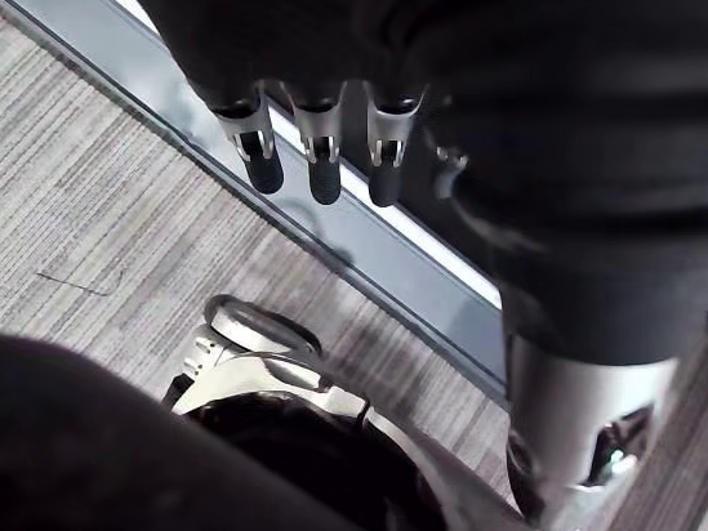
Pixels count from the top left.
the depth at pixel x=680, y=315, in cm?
6.4 cm
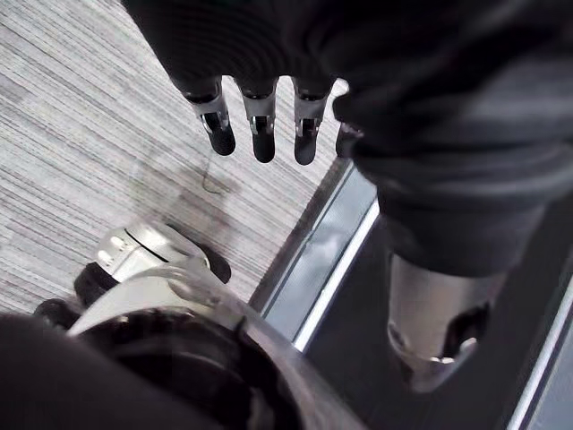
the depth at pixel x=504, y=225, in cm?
6.2 cm
